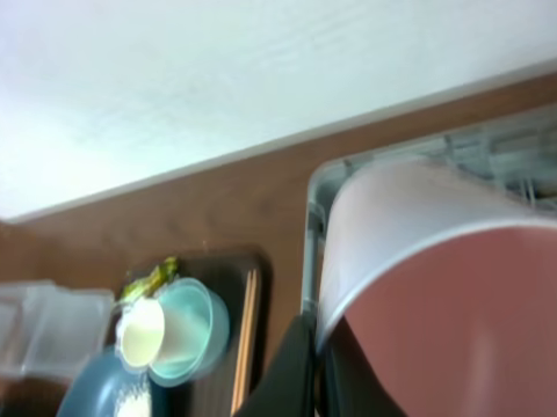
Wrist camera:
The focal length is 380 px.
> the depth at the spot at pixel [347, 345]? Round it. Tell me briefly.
Seen from the camera, the spot at pixel [347, 345] lies at a depth of 0.07 metres.
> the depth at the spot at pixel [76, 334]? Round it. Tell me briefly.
Seen from the camera, the spot at pixel [76, 334] lies at a depth of 0.63 metres.
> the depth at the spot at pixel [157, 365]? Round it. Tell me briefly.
Seen from the camera, the spot at pixel [157, 365] lies at a depth of 0.44 metres.
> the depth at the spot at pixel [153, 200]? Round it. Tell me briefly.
Seen from the camera, the spot at pixel [153, 200] lies at a depth of 0.72 metres.
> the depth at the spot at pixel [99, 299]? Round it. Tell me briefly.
Seen from the camera, the spot at pixel [99, 299] lies at a depth of 0.68 metres.
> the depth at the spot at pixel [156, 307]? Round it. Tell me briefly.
Seen from the camera, the spot at pixel [156, 307] lies at a depth of 0.45 metres.
